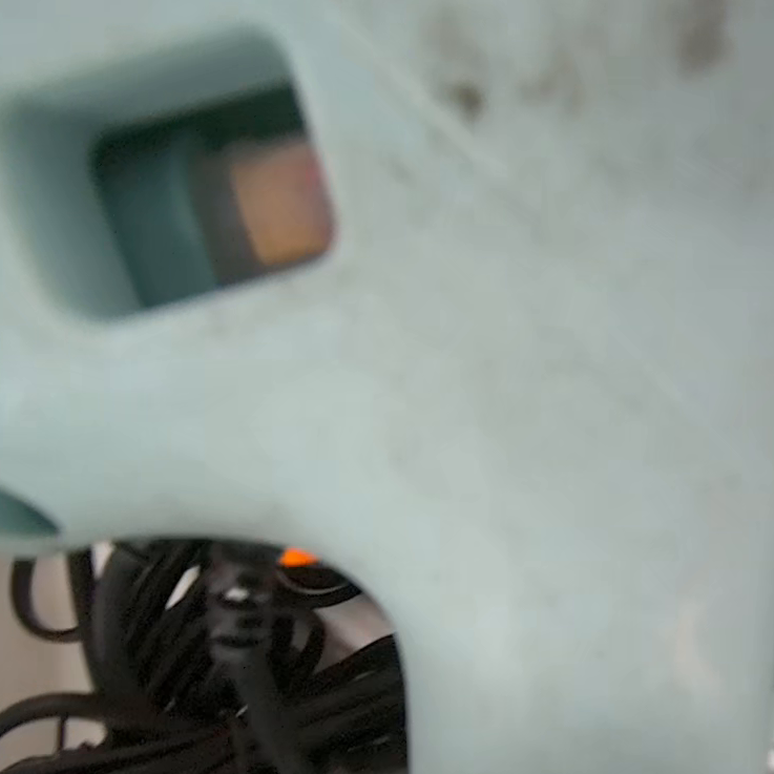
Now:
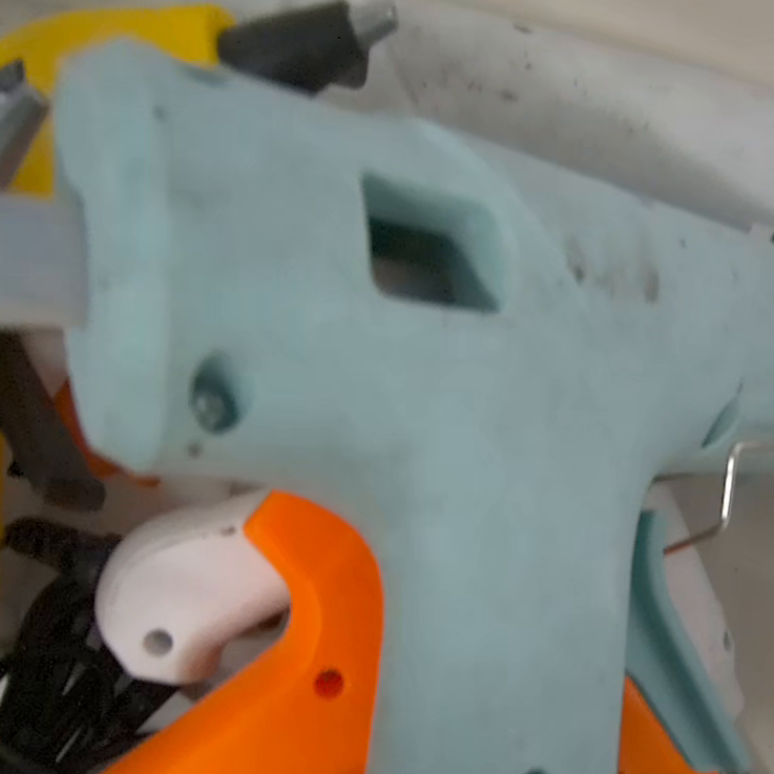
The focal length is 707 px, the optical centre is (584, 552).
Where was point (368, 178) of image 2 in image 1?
moved
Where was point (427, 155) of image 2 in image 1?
moved
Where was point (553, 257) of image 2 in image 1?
moved
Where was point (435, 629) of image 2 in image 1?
moved
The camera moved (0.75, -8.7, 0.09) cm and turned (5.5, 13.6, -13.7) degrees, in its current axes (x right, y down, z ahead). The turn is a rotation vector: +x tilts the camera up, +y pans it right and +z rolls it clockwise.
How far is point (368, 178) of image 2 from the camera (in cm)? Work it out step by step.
Same point in image 1: it moved, so can't triangulate
Estimated depth ≈ 8.3 cm
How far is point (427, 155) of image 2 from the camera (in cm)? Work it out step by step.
Same point in image 1: it moved, so can't triangulate
Estimated depth ≈ 8.7 cm
